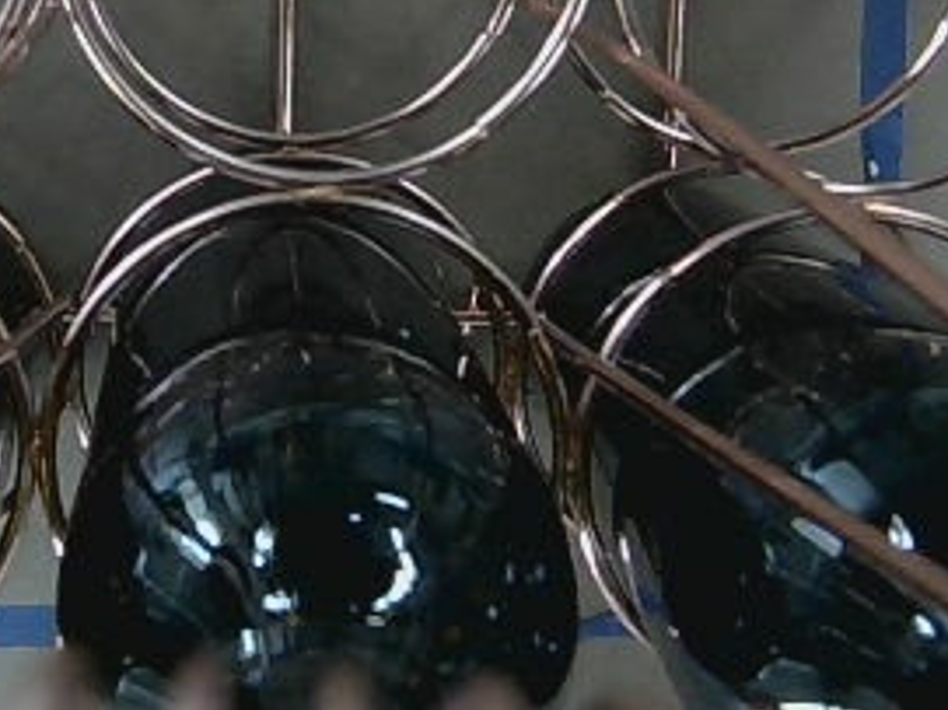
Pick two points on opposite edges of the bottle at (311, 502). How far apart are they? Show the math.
Actual span ≈ 6.9 cm
Endpoints: (63, 639), (496, 402)
Span in the image = sqrt((496 - 63)^2 + (639 - 402)^2) = 494 px
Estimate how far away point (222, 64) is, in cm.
36.6
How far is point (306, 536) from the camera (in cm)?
20.3
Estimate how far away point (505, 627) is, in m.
0.207
